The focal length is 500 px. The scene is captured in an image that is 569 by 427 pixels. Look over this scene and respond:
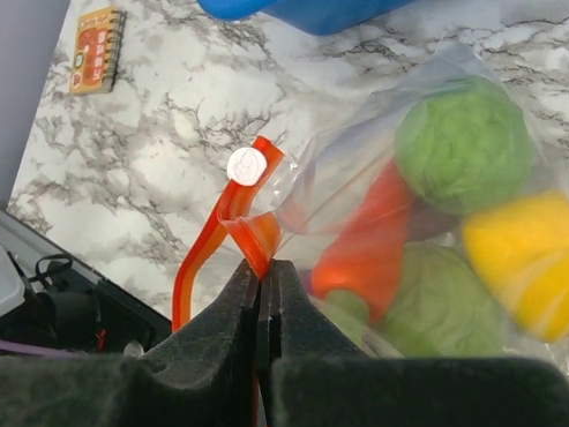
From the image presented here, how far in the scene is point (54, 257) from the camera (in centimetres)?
60.2

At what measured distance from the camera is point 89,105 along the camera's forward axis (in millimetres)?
629

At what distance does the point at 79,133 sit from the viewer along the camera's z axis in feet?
2.08

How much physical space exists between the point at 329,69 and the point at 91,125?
1.087 ft

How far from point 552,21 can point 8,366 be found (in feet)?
1.33

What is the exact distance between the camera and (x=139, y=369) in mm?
35

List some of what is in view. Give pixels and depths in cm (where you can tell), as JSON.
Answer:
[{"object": "orange carrot", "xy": [366, 244]}, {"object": "yellow pepper", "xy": [533, 261], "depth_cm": 26.4}]

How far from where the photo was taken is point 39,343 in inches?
19.09

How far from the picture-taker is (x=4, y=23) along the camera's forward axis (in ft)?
2.17

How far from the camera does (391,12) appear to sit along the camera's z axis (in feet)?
1.37

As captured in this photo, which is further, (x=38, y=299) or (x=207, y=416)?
(x=38, y=299)

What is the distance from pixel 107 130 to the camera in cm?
60.2

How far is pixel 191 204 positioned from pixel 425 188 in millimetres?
300

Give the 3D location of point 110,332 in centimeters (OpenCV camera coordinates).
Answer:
(-19.1, 13.1, 55.1)

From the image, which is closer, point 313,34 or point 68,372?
point 68,372

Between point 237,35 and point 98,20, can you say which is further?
point 98,20

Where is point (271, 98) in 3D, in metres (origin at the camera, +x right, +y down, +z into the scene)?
(-0.012, -0.109, 0.475)

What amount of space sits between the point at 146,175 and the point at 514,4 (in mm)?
394
